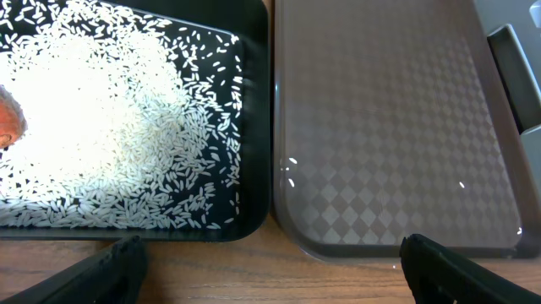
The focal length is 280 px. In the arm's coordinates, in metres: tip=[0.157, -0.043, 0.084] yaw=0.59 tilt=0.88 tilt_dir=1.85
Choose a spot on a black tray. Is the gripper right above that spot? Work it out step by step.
Black tray: pixel (237, 16)
Where the gripper would land: (219, 253)
Offset right in the image ≈ -0.002 m
Offset up in the image ≈ 0.187 m
Image right, in the arm's axes = (cos(yaw), sin(yaw)) = (cos(0.59), sin(0.59)) = (0.831, 0.556)
Image up, in the arm's axes = (-sin(yaw), cos(yaw)) = (-0.556, 0.831)
Move = offset right × image right + offset up × image up = -0.002 × (0.831, 0.556) + 0.187 × (-0.556, 0.831) = (-0.106, 0.154) m
Goal = tip + move = (0.157, -0.043) + (-0.106, 0.154) = (0.051, 0.111) m
Length of the move = √((-0.106)² + 0.154²) = 0.187 m
Lined up (within 0.02 m)? 0.187 ≥ 0.02, so no
